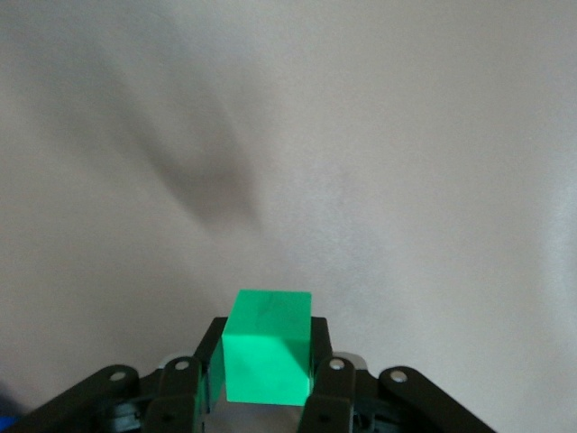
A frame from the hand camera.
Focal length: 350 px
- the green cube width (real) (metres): 0.03
